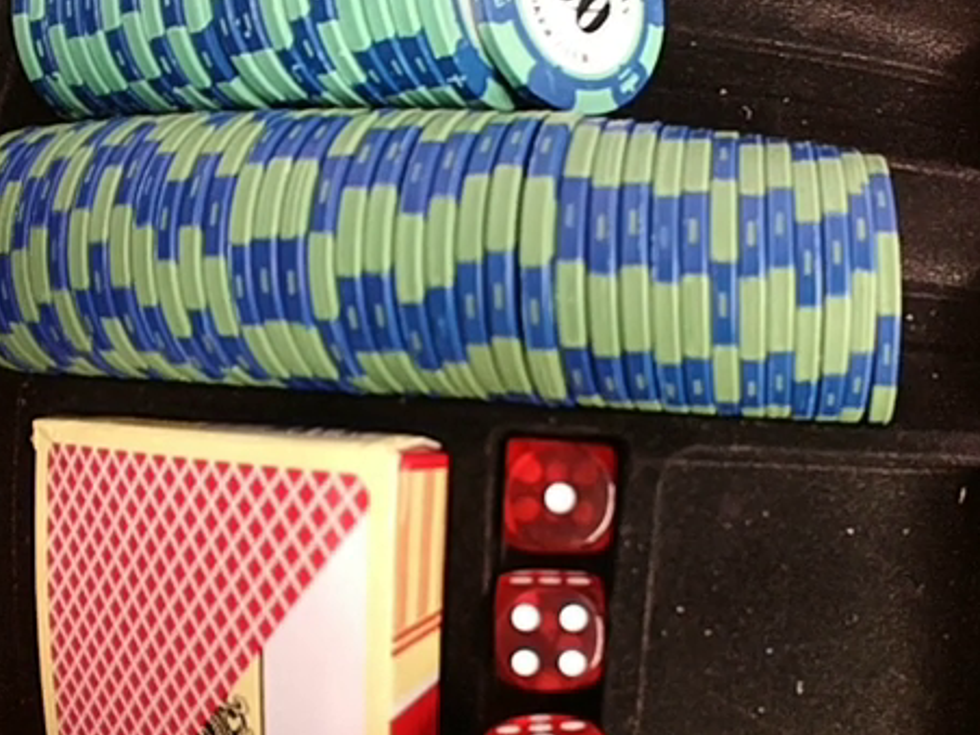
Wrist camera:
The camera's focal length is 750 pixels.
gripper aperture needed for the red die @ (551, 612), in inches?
0.6 in
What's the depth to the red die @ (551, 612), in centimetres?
10.5 cm
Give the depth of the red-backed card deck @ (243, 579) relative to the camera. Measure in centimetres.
9.1 cm
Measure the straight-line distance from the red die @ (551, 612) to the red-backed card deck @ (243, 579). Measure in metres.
0.044 m
